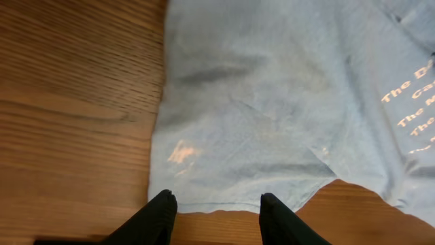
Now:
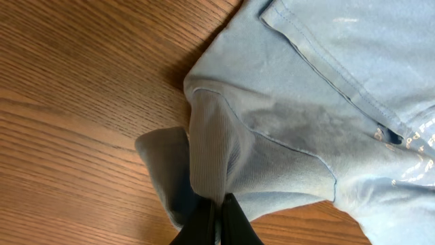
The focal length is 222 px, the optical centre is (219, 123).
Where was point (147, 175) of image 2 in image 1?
[126, 145]
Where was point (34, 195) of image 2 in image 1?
[1, 178]
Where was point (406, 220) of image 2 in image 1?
out of view
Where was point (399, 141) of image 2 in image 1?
out of view
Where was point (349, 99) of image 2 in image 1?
[395, 20]
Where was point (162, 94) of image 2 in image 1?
[118, 38]
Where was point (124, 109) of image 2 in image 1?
[71, 65]
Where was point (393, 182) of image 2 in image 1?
out of view
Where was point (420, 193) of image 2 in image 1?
out of view
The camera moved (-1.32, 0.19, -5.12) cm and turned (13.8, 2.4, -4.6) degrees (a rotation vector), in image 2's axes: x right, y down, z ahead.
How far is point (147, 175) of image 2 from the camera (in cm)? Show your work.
Match in image 1: (126, 145)
Lens distortion: small
With the camera's turn undone = (126, 145) rotated by (-13.8, -2.4, 4.6) degrees = (106, 194)
Disparity in x = 106 - 147 = -41 px
Pixels from centre = 106 - 219 = -113 px
Depth = (focal length * move right - pixels from centre * move ahead) / disparity = (222 * (-1.32) - (-113) * (-5.12)) / (-41) = (-293.04 - 578.56) / (-41) = -871.6 / (-41) = 21.3 cm
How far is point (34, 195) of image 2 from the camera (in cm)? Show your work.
Match in image 1: (1, 178)
Lens distortion: small
With the camera's turn undone = (1, 178) rotated by (-13.8, -2.4, 4.6) degrees = (-45, 222)
Disparity in x = -45 - 34 = -79 px
Pixels from centre = -45 - 219 = -264 px
Depth = (focal length * move right - pixels from centre * move ahead) / disparity = (222 * (-1.32) - (-264) * (-5.12)) / (-79) = (-293.04 - 1351.68) / (-79) = -1644.72 / (-79) = 20.8 cm
